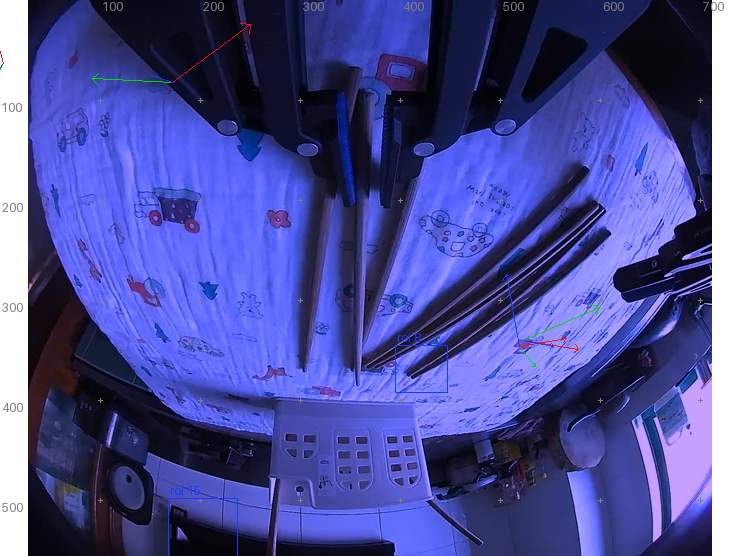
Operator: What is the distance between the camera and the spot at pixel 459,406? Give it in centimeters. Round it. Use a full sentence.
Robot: Measured from the camera, the spot at pixel 459,406 is 36cm away.
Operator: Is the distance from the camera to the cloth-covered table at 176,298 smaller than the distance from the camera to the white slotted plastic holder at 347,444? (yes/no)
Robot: yes
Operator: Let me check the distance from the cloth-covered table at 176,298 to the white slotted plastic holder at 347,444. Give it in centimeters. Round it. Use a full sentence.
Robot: Between the cloth-covered table at 176,298 and the white slotted plastic holder at 347,444, the distance is 24cm.
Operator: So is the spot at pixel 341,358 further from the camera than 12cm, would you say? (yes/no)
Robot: yes
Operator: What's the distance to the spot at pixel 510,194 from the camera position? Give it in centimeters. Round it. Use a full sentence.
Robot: The camera is separated from the spot at pixel 510,194 by 13cm.
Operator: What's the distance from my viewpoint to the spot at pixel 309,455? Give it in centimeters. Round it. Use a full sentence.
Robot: The distance from the camera to the spot at pixel 309,455 is 23cm.
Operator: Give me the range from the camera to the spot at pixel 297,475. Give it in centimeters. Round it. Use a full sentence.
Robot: In camera coordinates, the spot at pixel 297,475 has a depth of 21cm.
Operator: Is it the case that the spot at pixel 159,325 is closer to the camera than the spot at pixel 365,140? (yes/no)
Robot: no
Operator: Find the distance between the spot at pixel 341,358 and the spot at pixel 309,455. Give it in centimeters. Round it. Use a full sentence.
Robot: distance from the spot at pixel 341,358 to the spot at pixel 309,455 is roughly 14cm
